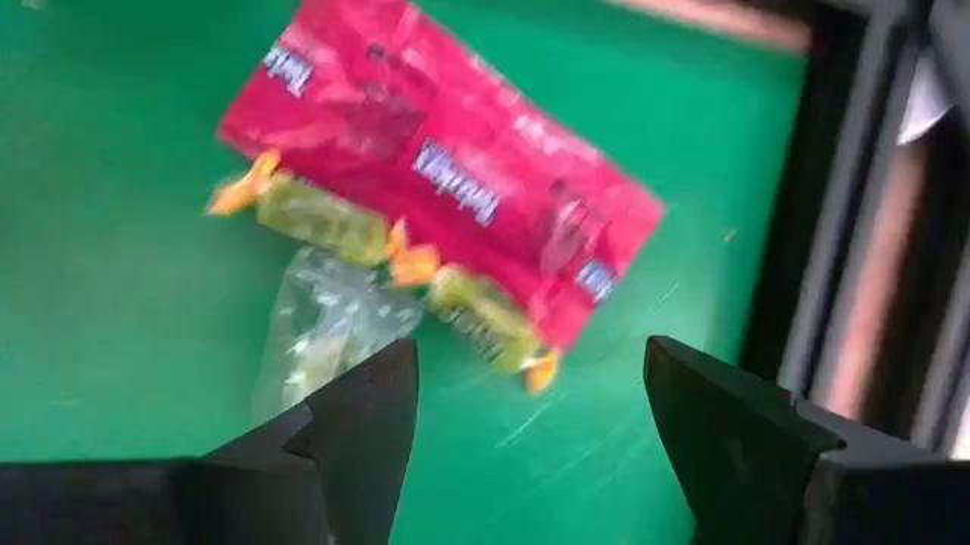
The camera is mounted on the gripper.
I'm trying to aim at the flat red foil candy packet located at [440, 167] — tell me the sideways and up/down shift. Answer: left: 2.5 cm, up: 3.7 cm
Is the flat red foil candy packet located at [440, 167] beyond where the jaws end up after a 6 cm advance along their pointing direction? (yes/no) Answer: no
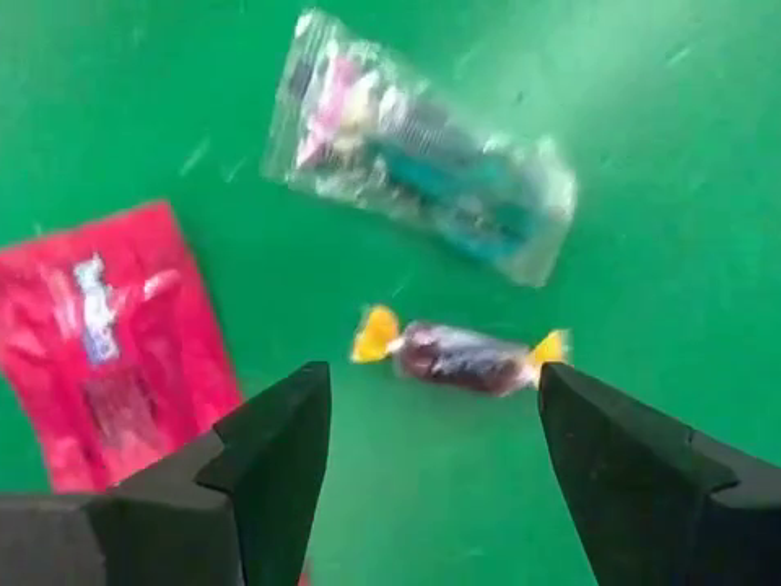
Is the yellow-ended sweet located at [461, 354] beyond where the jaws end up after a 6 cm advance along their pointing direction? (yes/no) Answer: no
